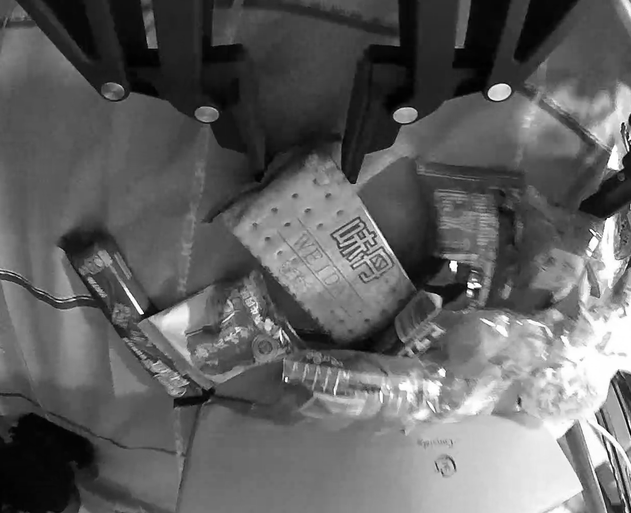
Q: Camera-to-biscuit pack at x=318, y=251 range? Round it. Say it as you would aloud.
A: thirteen centimetres
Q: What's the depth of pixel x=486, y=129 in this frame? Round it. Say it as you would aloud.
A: thirteen centimetres
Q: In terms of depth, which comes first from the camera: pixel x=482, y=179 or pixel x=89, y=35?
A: pixel x=89, y=35
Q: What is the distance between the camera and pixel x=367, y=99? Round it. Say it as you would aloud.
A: seven centimetres
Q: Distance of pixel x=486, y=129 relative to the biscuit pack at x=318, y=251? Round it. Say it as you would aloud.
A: ten centimetres
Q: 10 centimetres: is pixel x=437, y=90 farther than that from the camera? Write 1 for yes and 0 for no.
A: 0
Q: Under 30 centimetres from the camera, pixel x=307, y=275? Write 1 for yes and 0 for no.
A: 1
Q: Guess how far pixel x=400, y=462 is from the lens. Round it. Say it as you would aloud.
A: seventeen centimetres
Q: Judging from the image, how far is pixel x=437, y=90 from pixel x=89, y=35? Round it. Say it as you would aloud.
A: eight centimetres
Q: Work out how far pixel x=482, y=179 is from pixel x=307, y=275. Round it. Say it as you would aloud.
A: nine centimetres
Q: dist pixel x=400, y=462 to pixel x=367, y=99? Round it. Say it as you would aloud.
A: twenty-one centimetres
